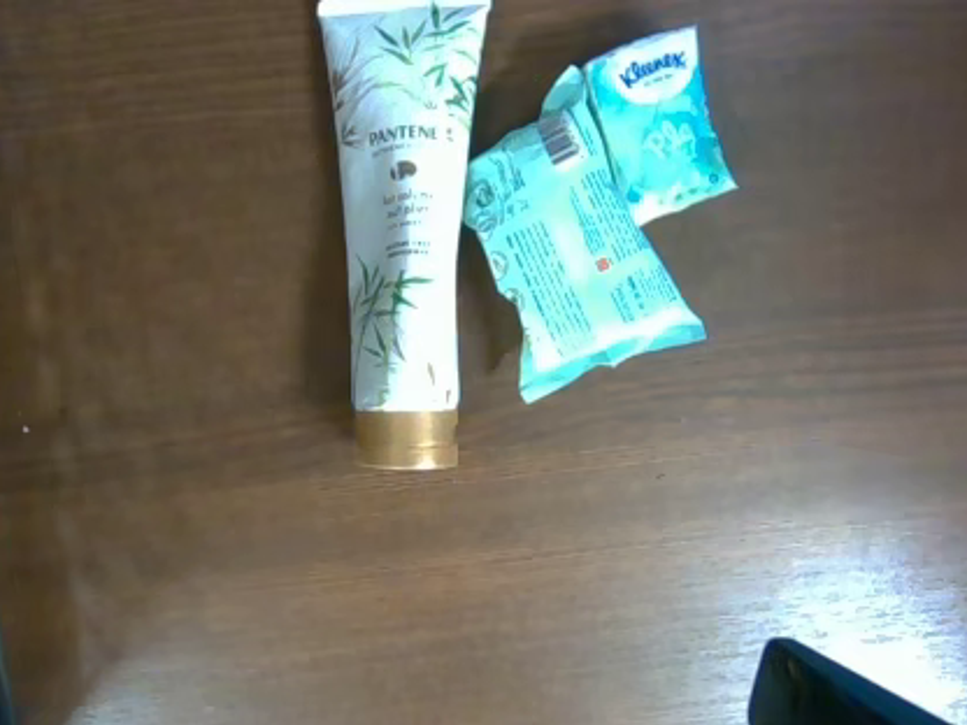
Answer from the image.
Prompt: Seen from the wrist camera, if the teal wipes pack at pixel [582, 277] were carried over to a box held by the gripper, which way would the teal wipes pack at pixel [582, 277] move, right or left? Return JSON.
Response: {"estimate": "left"}

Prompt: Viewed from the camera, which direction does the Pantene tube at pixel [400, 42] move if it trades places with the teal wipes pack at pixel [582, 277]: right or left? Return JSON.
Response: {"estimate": "right"}

